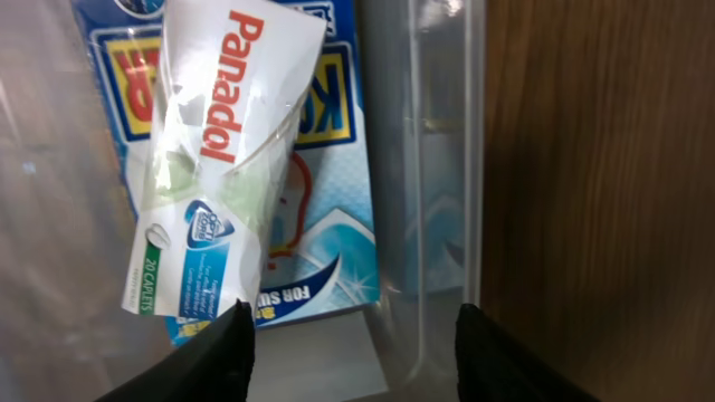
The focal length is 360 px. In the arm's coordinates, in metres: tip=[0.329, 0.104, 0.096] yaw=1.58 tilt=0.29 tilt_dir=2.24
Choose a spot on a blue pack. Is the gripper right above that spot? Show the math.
Blue pack: pixel (324, 213)
Going straight down, the gripper lands at: (315, 233)
Offset right in the picture ≈ 0.004 m
Offset up in the picture ≈ 0.009 m
Picture right, in the arm's axes = (cos(yaw), sin(yaw)) = (cos(1.58), sin(1.58)) = (-0.009, 1.000)
Picture up, in the arm's axes = (-sin(yaw), cos(yaw)) = (-1.000, -0.009)
Move = offset right × picture right + offset up × picture up = 0.004 × (-0.009, 1.000) + 0.009 × (-1.000, -0.009) = (-0.009, 0.004) m
New position = tip + move = (0.329, 0.104) + (-0.009, 0.004) = (0.320, 0.108) m
Length of the move = √((-0.009)² + 0.004²) = 0.010 m
Lined up (within 0.02 m)? 0.010 < 0.02, so yes
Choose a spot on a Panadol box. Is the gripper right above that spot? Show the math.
Panadol box: pixel (218, 168)
Going straight down, the gripper lands at: (315, 233)
Offset right in the picture ≈ -0.037 m
Offset up in the picture ≈ 0.035 m
Picture right, in the arm's axes = (cos(yaw), sin(yaw)) = (cos(1.58), sin(1.58)) = (-0.009, 1.000)
Picture up, in the arm's axes = (-sin(yaw), cos(yaw)) = (-1.000, -0.009)
Move = offset right × picture right + offset up × picture up = -0.037 × (-0.009, 1.000) + 0.035 × (-1.000, -0.009) = (-0.035, -0.037) m
New position = tip + move = (0.329, 0.104) + (-0.035, -0.037) = (0.294, 0.067) m
Length of the move = √((-0.035)² + (-0.037)²) = 0.051 m
Lined up (within 0.02 m)? 0.051 ≥ 0.02, so no
